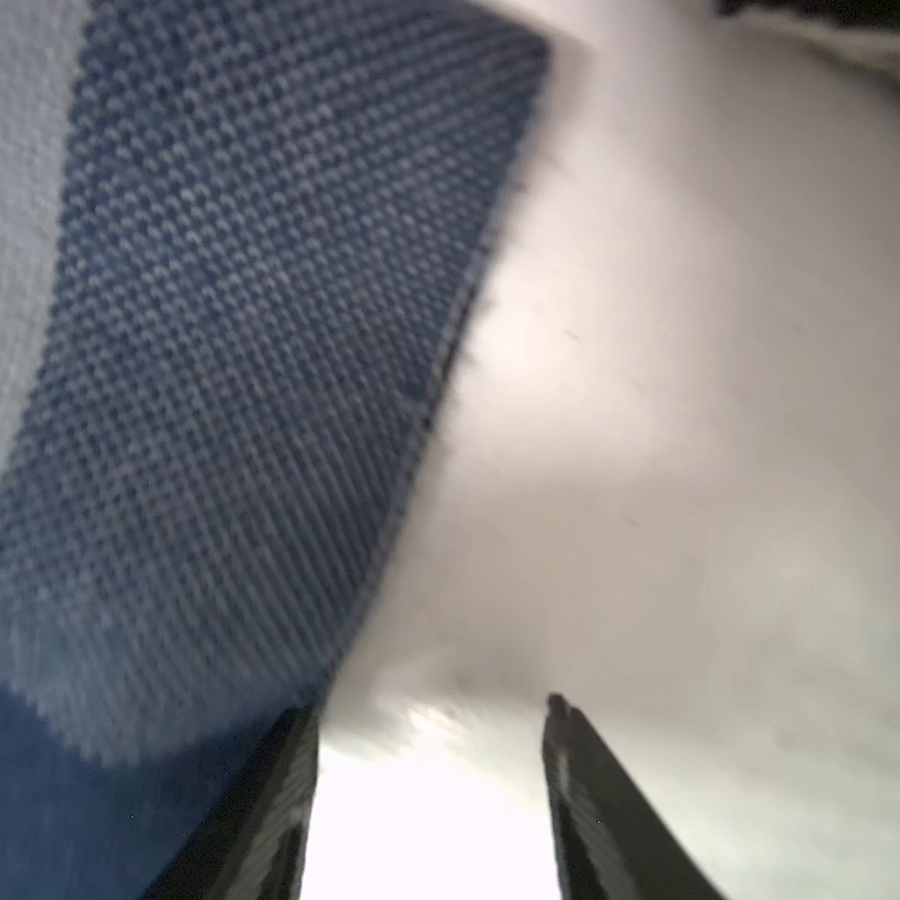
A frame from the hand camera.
Operator: What's the remaining forward stroke to the cloth near (97,245)?
Robot: 12 mm
Operator: Right or left: which way to slide the gripper toward the cloth near (97,245)?
Robot: Left
Operator: Gripper-frame vertical error to the cloth near (97,245)?
Robot: 80 mm up
